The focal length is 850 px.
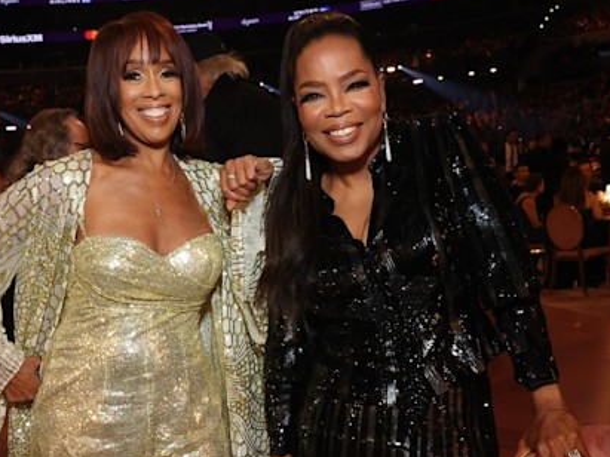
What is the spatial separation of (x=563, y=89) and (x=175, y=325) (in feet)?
73.6

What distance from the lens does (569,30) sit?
2493 cm

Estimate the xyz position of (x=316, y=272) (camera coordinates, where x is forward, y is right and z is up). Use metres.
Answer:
(1.69, 0.02, -0.09)

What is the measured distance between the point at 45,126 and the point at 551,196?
7664 mm

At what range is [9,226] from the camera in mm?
2149

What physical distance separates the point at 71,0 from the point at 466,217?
99.8 feet

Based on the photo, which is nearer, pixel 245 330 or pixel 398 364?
pixel 398 364

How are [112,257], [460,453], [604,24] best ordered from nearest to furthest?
1. [460,453]
2. [112,257]
3. [604,24]

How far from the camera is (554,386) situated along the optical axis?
5.13ft

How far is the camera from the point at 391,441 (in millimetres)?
1621

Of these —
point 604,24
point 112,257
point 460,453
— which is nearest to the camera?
point 460,453

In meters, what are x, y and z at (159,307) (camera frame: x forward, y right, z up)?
(2.09, -0.36, -0.20)

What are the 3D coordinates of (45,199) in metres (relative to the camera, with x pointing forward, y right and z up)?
(2.11, -0.65, 0.07)

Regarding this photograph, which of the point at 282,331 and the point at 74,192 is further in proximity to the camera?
the point at 74,192

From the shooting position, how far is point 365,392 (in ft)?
5.41

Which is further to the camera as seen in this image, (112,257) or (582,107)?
(582,107)

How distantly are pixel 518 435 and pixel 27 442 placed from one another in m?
2.35

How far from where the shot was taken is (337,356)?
1.69 meters

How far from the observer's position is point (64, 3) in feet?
97.7

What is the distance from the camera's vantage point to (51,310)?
7.04 ft

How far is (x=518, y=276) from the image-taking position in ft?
5.22

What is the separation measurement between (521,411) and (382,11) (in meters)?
28.5

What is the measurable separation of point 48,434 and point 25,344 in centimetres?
27
